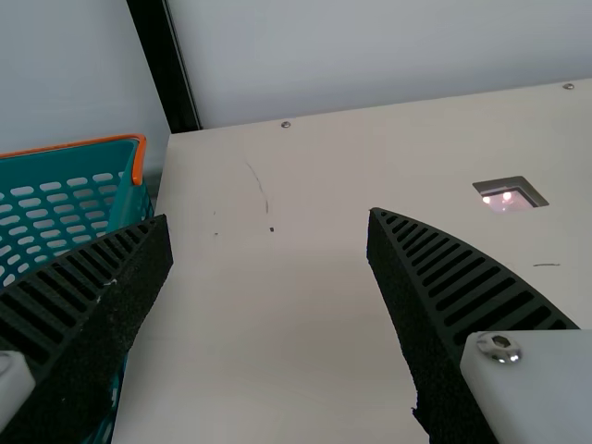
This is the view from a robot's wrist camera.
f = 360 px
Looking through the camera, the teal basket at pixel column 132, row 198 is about 13 in away.
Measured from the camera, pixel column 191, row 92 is 21 in away.
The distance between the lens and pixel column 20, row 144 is 22 in.
